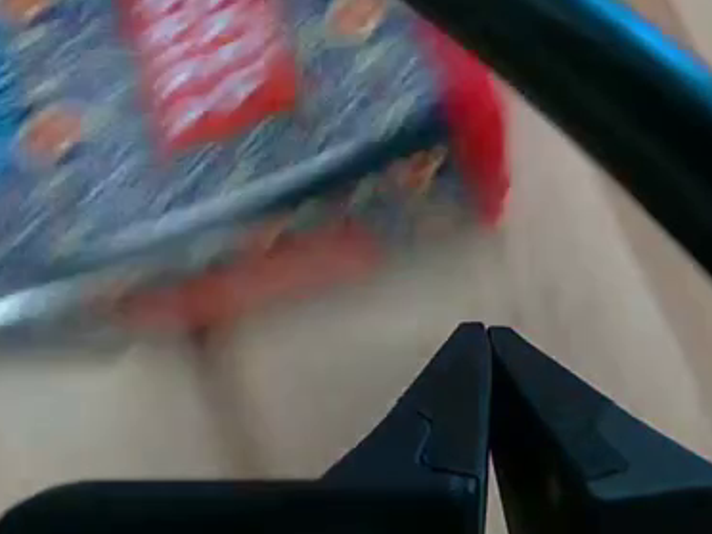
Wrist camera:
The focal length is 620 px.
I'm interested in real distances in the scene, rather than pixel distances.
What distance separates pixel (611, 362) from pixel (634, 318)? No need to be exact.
10 mm
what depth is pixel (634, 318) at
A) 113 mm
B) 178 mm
A)
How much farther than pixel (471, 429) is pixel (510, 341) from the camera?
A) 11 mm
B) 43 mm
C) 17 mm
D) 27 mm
D)
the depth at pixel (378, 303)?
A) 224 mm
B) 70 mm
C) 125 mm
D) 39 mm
C)
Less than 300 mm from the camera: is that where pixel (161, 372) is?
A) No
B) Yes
B)
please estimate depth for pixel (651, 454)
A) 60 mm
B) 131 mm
A)
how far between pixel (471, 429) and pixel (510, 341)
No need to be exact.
30 mm
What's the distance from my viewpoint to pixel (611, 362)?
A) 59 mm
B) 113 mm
B)
